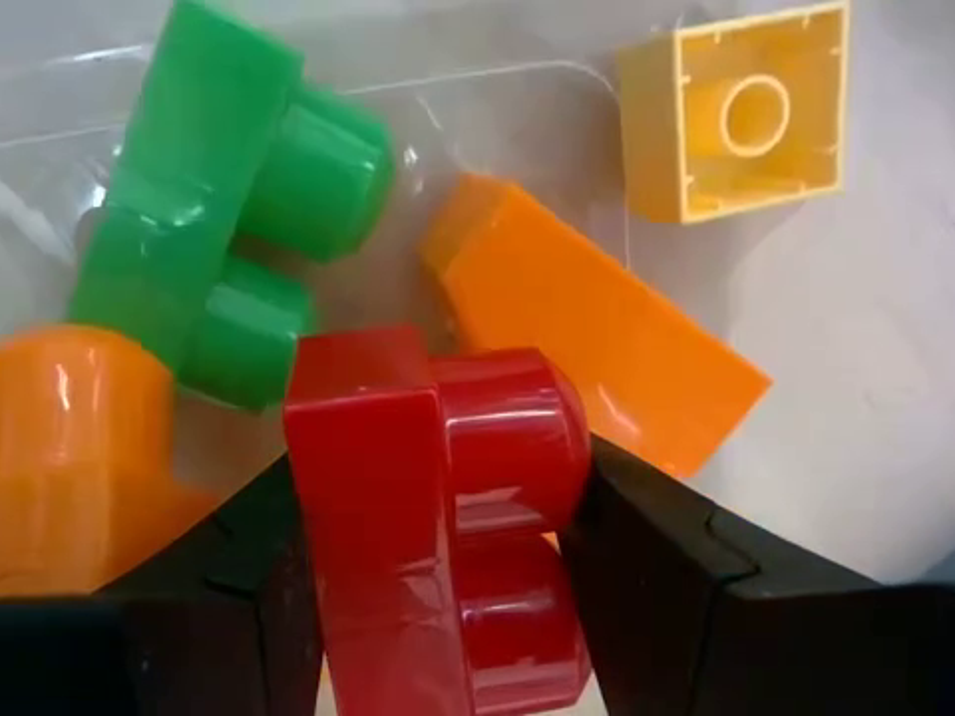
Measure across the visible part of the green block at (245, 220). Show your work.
Real size ≈ 3.7 cm
Edge pixels: (120, 160), (326, 259)
Apparent size = √((326 - 120)² + (259 - 160)²) = 229 px
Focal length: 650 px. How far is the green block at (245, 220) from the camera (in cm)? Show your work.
Depth = focal length · real size / apparent size = 650 · 3.7 / 229 = 10.5 cm
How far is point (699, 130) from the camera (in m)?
0.114
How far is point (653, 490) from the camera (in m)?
0.081
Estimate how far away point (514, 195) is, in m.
0.103
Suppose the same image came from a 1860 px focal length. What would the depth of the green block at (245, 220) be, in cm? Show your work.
Depth = focal length · real size / apparent size = 1860 · 3.7 / 229 = 30.1 cm
